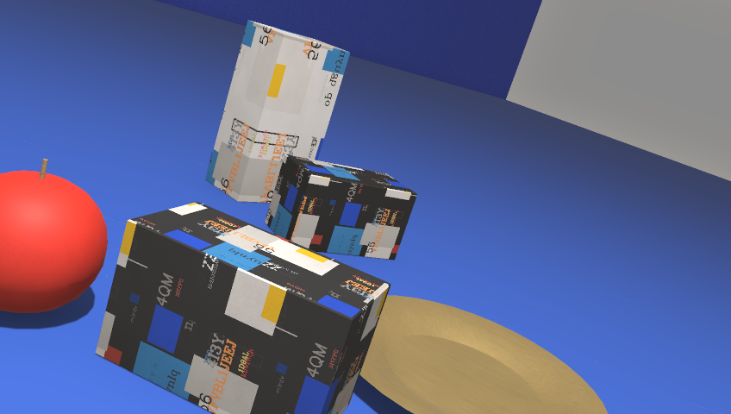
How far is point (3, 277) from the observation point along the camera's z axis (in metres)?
0.33

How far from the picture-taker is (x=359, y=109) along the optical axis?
1.77 m

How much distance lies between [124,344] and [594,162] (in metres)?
2.34

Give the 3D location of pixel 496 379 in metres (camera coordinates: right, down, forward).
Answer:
(0.090, 0.118, 0.469)

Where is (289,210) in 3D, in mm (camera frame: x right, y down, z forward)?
(-67, 3, 606)

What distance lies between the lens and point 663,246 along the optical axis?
122.5cm

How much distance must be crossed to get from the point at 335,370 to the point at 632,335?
0.45 metres

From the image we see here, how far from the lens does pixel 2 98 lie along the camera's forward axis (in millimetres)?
773

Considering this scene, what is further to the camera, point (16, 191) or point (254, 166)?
point (254, 166)

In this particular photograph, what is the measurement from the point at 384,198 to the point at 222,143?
187 millimetres

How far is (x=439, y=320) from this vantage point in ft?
1.71

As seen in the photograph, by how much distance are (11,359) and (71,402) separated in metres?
0.04

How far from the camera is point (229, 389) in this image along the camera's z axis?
0.33 metres

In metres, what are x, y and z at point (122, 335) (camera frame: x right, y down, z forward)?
(-0.123, 0.065, 0.347)

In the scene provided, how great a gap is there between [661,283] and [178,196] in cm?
65.7

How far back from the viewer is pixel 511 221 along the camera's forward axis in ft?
3.33

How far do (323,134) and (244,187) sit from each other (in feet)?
0.35

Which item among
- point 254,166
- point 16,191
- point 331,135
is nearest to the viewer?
point 16,191

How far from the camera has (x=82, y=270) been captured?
35.7 cm

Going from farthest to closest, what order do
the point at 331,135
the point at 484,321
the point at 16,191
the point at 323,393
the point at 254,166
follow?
1. the point at 331,135
2. the point at 254,166
3. the point at 484,321
4. the point at 16,191
5. the point at 323,393

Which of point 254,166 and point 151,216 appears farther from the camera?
point 254,166

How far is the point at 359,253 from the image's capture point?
0.64m
